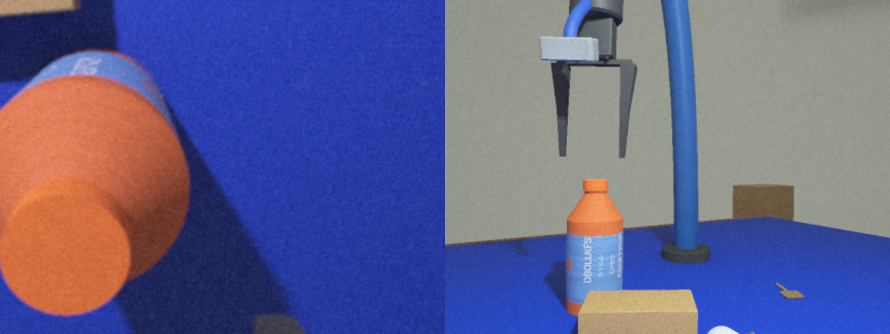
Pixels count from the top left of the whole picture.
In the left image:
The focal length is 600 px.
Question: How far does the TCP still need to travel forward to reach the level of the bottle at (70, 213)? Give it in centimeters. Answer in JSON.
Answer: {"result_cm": 2.7}

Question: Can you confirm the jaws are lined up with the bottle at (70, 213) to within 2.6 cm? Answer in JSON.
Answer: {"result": true}

